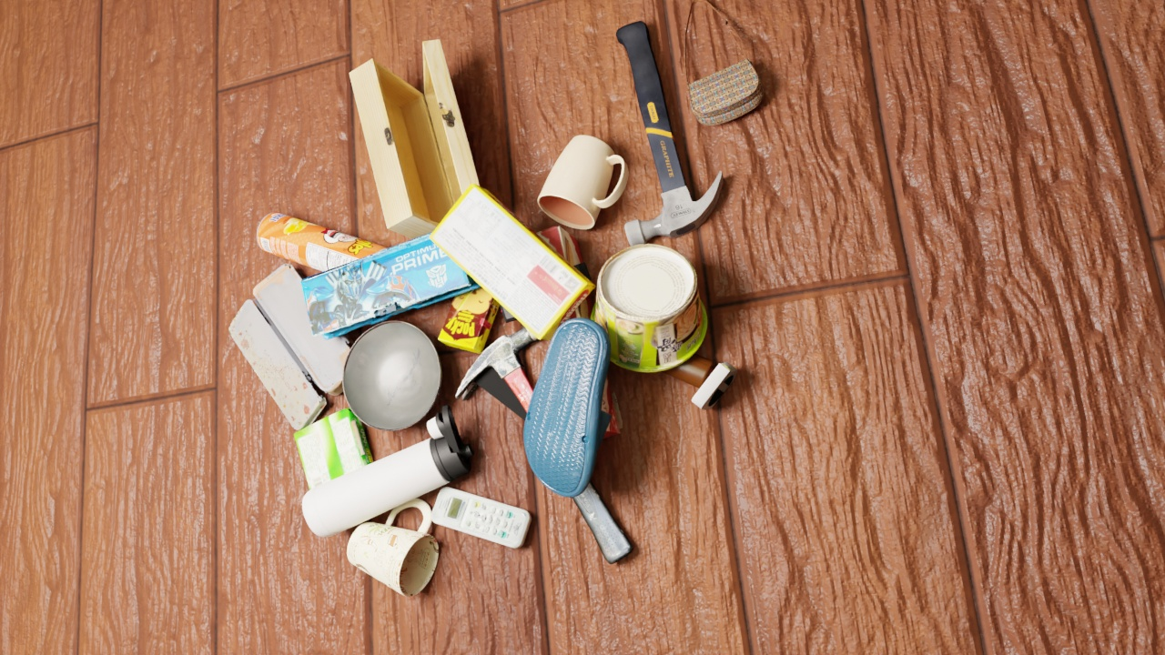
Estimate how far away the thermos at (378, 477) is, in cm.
109.9
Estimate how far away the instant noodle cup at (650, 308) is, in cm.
101.6
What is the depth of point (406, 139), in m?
1.09
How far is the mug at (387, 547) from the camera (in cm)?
110.4
